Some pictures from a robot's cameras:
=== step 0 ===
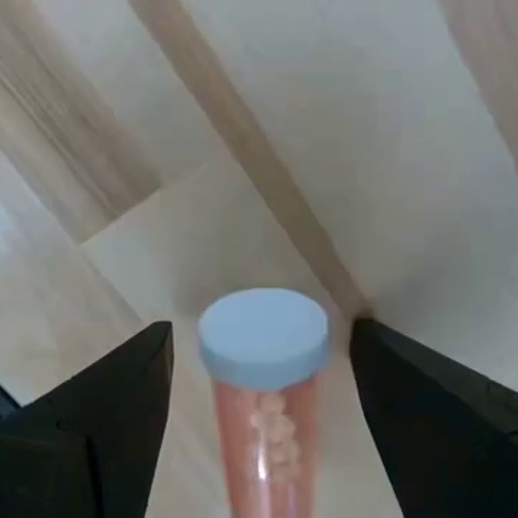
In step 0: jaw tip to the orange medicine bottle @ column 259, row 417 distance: 0.8 in.
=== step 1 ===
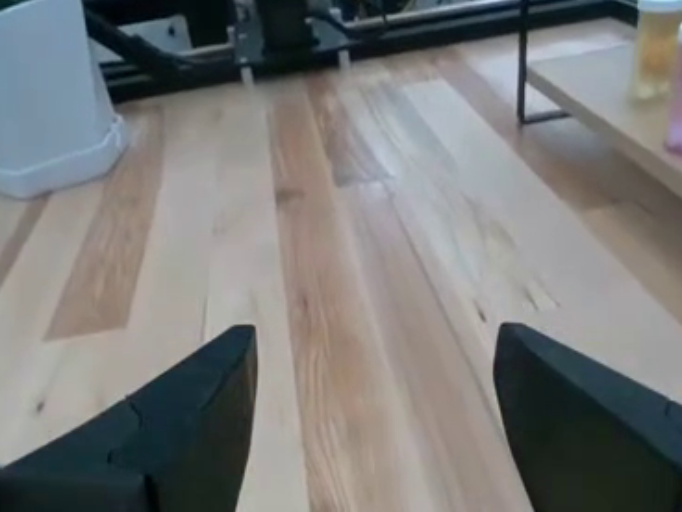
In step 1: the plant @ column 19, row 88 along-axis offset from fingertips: 14.0 in.
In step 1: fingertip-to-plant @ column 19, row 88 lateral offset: Left 9.2 in.
